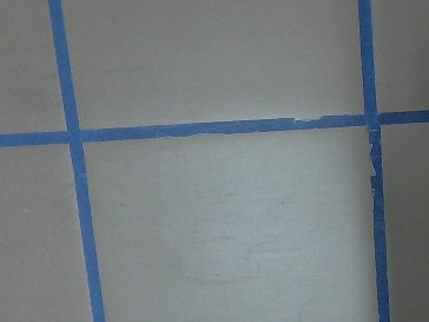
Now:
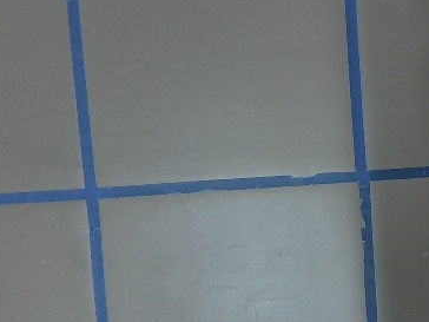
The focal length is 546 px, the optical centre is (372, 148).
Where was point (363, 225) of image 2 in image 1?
[373, 173]
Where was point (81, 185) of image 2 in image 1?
[63, 127]
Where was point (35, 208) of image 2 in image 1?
[15, 152]
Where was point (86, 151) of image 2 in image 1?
[67, 90]
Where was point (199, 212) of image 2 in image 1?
[194, 158]
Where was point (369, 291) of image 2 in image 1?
[378, 243]
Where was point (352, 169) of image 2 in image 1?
[362, 111]
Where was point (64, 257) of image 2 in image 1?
[48, 205]
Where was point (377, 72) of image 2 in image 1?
[390, 2]
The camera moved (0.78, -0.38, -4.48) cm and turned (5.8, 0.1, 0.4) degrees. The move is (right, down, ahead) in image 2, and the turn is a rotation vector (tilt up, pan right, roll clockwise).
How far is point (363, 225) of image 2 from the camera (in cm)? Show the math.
Match in image 1: (373, 173)
Lens distortion: small
With the camera's turn undone = (373, 173) rotated by (-5.8, -0.1, -0.4) degrees = (372, 229)
Shift in x = 372 - 363 = 9 px, too small to triangulate
Depth ≈ 49.1 cm
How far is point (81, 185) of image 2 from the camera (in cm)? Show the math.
Match in image 1: (63, 127)
Lens distortion: small
With the camera's turn undone = (63, 127) rotated by (-5.8, -0.1, -0.4) degrees = (61, 185)
Shift in x = 61 - 81 = -20 px
Pixels from centre = 61 - 372 = -311 px
Depth = (focal length * move right - pixels from centre * move ahead) / shift = (546 * 0.78 - (-311) * (-4.48)) / (-20) = (425.88 - 1393.28) / (-20) = -967.4 / (-20) = 48.4 cm
